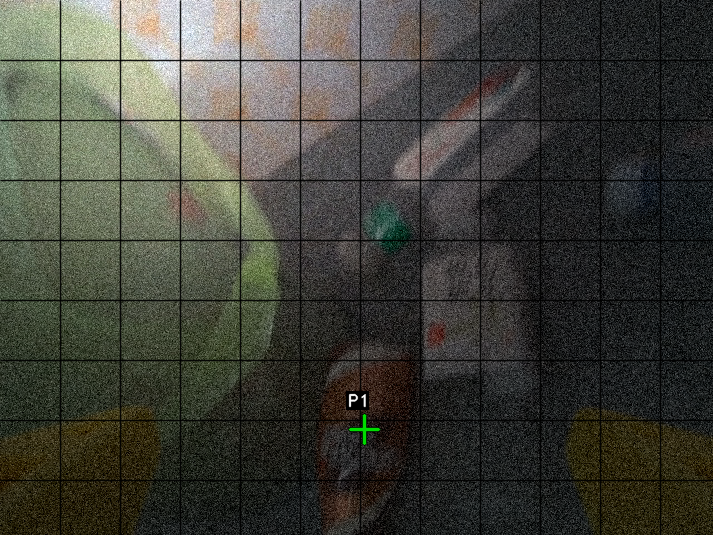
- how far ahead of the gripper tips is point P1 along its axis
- 0.125 m
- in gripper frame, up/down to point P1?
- Down 0.134 m
